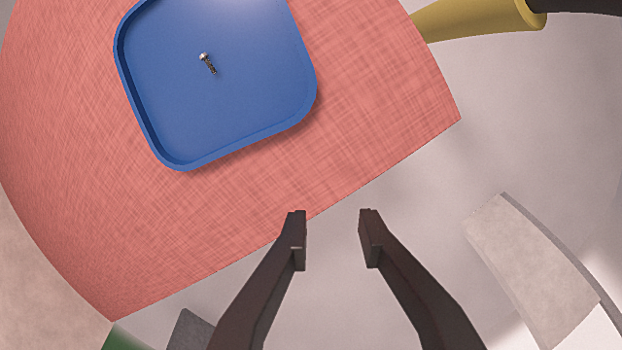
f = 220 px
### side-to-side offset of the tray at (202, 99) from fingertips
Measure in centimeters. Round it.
Close to 12cm to the left.

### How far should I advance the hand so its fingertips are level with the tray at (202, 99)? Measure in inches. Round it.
4in in the pointing direction.

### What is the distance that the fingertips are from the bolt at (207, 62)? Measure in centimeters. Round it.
Around 18cm to the bolt at (207, 62).

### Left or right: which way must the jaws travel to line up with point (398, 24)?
Going by the photo, right.

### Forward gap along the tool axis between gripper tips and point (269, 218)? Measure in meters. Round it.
Something like 0.11m.

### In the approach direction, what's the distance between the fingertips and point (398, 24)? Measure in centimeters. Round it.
Point (398, 24): 11cm.

